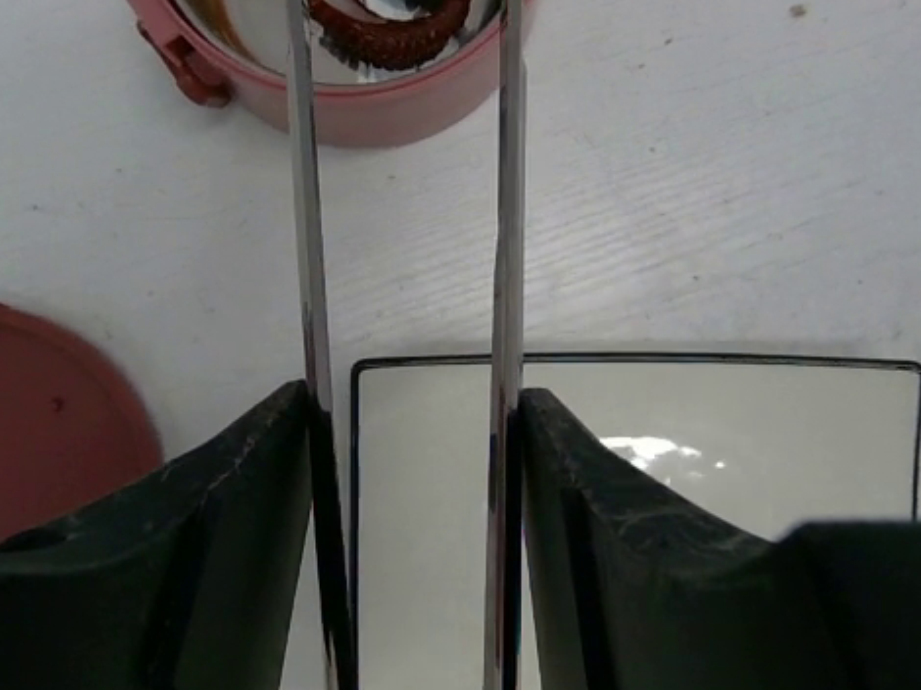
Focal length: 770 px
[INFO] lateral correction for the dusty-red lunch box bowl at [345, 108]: Left: 29 millimetres.
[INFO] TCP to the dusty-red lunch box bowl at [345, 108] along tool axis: 136 millimetres.
